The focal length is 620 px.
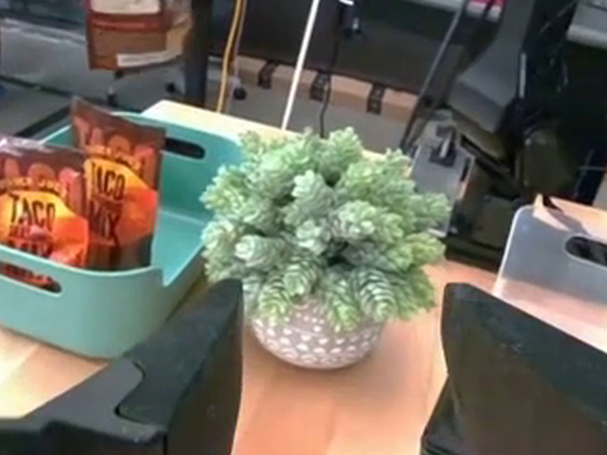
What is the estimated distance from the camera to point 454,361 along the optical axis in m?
0.101

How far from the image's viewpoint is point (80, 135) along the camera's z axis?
401 millimetres

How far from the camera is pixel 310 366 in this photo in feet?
1.249

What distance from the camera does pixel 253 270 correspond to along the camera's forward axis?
347mm

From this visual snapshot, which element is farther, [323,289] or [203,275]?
[203,275]

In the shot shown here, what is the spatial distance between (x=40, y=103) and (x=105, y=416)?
3066mm

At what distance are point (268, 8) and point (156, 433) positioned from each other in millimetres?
2899

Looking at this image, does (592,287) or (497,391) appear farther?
(592,287)

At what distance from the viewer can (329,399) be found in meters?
0.379

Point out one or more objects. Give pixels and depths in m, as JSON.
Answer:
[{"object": "fuzzy green potted plant", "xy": [323, 237], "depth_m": 0.329}]

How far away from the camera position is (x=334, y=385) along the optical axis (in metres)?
0.388

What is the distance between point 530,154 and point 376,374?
0.669 feet

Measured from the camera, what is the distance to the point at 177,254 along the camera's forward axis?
1.545 feet

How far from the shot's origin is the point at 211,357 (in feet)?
0.254

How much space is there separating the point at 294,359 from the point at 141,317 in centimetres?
9.5

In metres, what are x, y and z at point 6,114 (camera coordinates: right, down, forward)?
(-1.329, -0.503, 2.654)

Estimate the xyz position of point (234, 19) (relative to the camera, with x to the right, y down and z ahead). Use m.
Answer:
(-0.267, -0.791, 2.300)

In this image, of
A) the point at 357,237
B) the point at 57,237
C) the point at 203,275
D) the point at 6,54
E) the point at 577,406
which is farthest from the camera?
the point at 6,54
